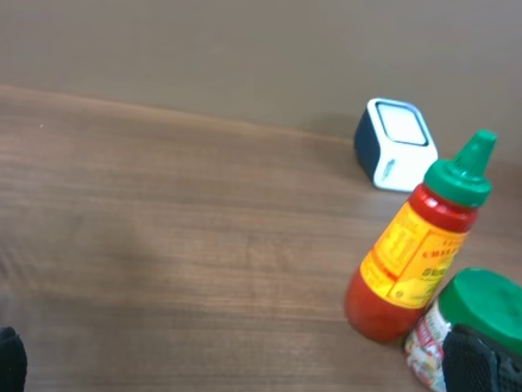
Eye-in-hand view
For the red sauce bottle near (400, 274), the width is 5 cm.
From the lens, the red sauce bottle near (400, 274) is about 28 cm away.
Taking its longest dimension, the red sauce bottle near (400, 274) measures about 18 cm.
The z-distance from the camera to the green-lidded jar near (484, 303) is 26 cm.
